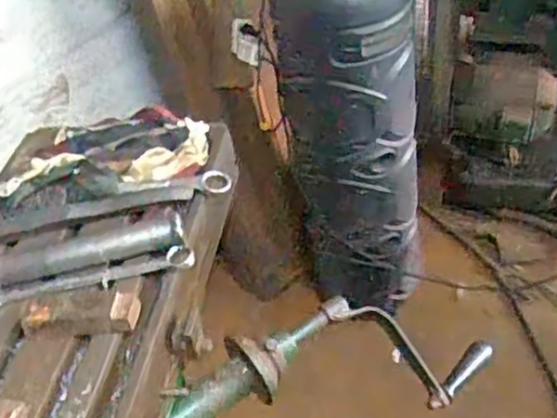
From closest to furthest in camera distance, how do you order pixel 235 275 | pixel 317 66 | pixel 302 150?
pixel 317 66
pixel 302 150
pixel 235 275

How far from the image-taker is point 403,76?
1368 millimetres

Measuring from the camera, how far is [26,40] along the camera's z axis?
1561 millimetres

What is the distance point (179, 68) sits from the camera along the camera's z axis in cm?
168.6

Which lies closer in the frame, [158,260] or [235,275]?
[158,260]

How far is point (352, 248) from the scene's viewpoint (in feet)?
5.437

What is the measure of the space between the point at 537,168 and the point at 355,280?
0.649 meters

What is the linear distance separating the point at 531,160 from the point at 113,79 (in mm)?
1138

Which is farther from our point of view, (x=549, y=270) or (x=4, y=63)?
(x=549, y=270)

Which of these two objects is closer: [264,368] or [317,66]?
[264,368]

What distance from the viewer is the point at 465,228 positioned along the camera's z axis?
1966 millimetres

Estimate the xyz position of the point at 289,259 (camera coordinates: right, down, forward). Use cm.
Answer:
(2.7, 12.4, 169.2)

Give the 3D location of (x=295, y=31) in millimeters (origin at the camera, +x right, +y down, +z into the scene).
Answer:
(34, -338, 1319)

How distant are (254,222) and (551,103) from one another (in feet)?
2.864

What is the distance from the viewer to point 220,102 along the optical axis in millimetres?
1728

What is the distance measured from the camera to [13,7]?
149.6 cm

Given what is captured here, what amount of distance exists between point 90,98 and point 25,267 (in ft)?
3.591

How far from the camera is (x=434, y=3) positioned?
185.0 centimetres

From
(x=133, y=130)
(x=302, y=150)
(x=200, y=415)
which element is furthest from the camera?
(x=302, y=150)

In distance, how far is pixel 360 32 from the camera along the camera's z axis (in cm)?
130.0

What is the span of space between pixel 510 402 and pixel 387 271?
41.2 centimetres

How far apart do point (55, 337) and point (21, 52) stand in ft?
3.638

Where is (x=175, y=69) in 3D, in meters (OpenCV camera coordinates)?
(-0.247, -0.338, 1.698)
